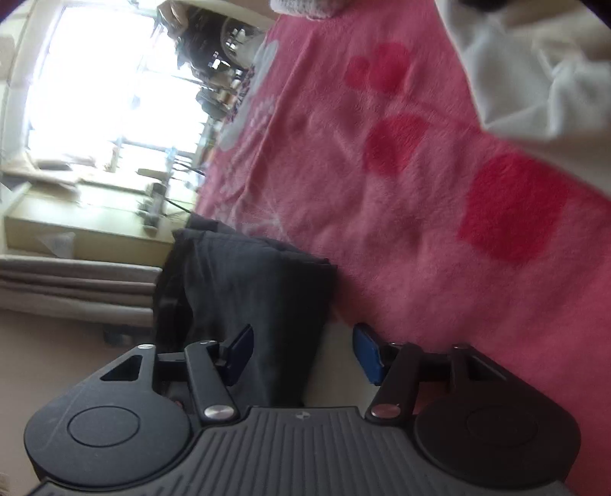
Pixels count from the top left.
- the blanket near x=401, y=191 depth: 14.5 cm
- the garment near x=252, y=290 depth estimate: 18.3 cm
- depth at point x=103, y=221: 168.6 cm
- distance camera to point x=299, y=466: 4.0 cm
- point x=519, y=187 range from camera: 9.2 cm
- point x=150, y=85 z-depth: 218.2 cm
